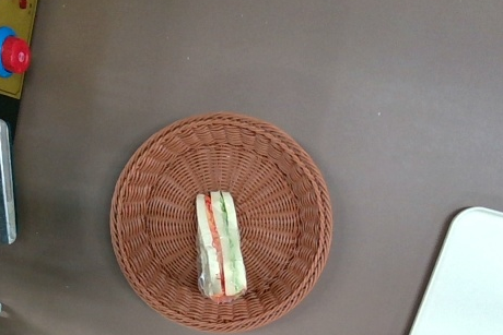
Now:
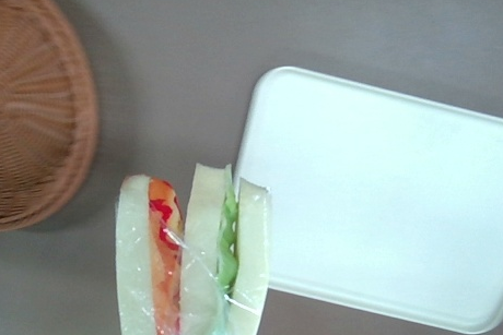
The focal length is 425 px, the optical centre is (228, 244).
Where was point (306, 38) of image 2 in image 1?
[492, 187]
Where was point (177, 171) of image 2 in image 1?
[374, 285]
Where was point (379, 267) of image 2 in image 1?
out of view
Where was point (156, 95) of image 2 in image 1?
[365, 224]
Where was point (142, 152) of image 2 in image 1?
[346, 268]
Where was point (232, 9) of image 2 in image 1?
[435, 164]
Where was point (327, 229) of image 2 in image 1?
out of view
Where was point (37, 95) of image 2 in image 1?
[269, 221]
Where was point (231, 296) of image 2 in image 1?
out of view
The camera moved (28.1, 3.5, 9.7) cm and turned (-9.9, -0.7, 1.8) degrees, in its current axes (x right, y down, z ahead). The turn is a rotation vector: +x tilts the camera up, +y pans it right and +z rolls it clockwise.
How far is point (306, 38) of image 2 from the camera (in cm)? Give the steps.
Same point in image 1: (492, 187)
Lens distortion: small
With the camera's turn undone = (492, 187) rotated by (9.9, 0.7, -1.8) degrees = (507, 100)
Disparity in x = 507 - 306 = 201 px
Pixels from centre = 507 - 228 = 279 px
Depth = (focal length · move right - pixels from centre · move ahead) / disparity = (425 · 28.1 - 279 · 9.7) / 201 = (11942.5 - 2706.3) / 201 = 9236.2 / 201 = 46.0 cm
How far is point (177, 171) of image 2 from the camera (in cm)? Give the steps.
Same point in image 1: (374, 285)
Lens distortion: small
With the camera's turn undone = (374, 285) rotated by (9.9, 0.7, -1.8) degrees = (380, 207)
Disparity in x = 380 - 177 = 203 px
Pixels from centre = 380 - 228 = 152 px
Depth = (focal length · move right - pixels from centre · move ahead) / disparity = (425 · 28.1 - 152 · 9.7) / 203 = (11942.5 - 1474.4) / 203 = 10468.1 / 203 = 51.6 cm
